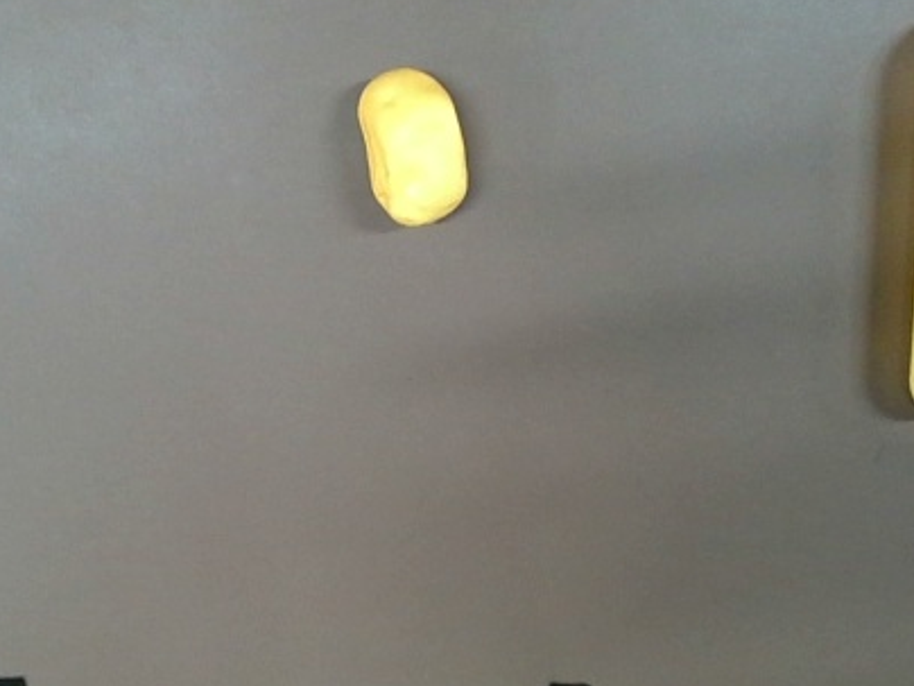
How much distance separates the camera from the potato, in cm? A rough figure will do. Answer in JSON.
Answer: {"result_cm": 50}
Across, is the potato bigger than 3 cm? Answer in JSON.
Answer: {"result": true}
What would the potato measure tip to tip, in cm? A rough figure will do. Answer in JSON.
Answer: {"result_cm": 9}
